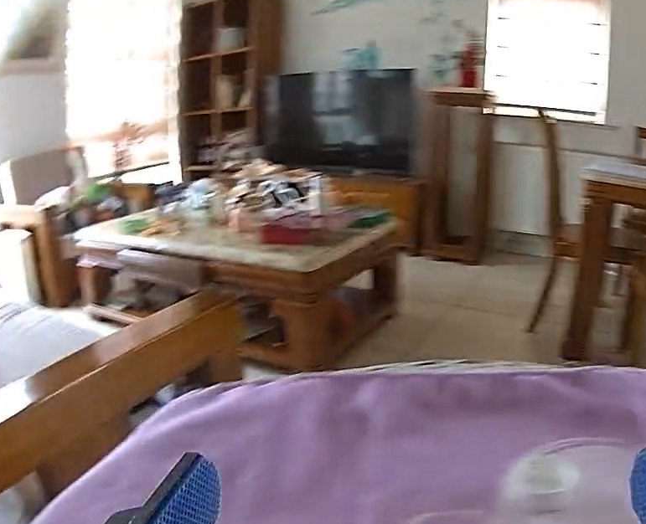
Which would the camera see as farther away: pixel (x=13, y=224) or pixel (x=246, y=146)?
=> Pixel (x=246, y=146).
Estimate depth: pixel (x=412, y=232).
=> About 3.34 metres.
Which is the more distant of pixel (x=105, y=118) and the cluttered coffee table at pixel (x=252, y=255)?
=> Pixel (x=105, y=118).
